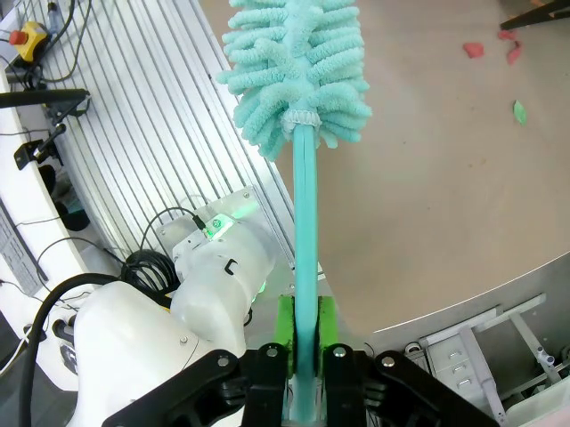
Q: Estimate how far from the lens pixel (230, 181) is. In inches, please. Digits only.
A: 24.0
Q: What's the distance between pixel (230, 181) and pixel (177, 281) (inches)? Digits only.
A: 10.5
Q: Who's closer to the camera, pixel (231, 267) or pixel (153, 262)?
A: pixel (231, 267)
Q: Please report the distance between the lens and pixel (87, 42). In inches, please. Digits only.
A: 21.4
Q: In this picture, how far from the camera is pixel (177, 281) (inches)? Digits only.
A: 27.2
